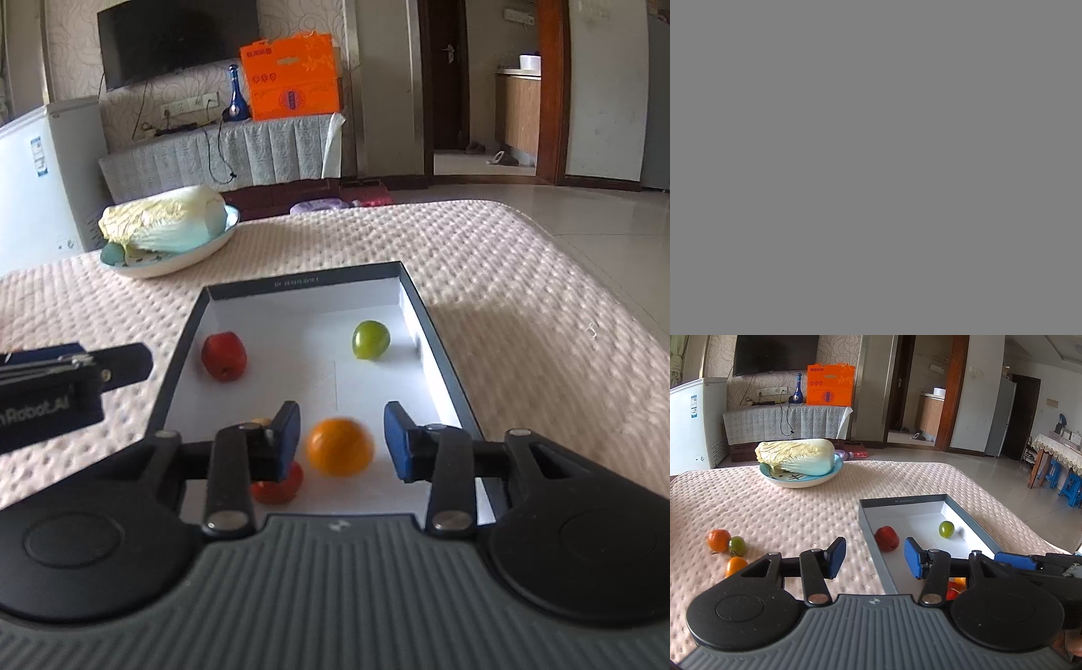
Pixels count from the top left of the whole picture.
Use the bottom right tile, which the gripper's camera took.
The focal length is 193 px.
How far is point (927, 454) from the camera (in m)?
2.408
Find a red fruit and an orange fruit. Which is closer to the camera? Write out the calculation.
Red fruit: at (887, 538), depth ≈ 25.1 cm
Orange fruit: at (718, 539), depth ≈ 19.4 cm
Depths: 19.4 < 25.1
Answer: orange fruit
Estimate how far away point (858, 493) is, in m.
0.396
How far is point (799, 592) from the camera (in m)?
0.190
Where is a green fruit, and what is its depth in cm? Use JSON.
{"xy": [947, 529], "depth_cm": 28.9}
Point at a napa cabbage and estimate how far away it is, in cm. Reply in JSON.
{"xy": [796, 456], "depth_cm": 38.5}
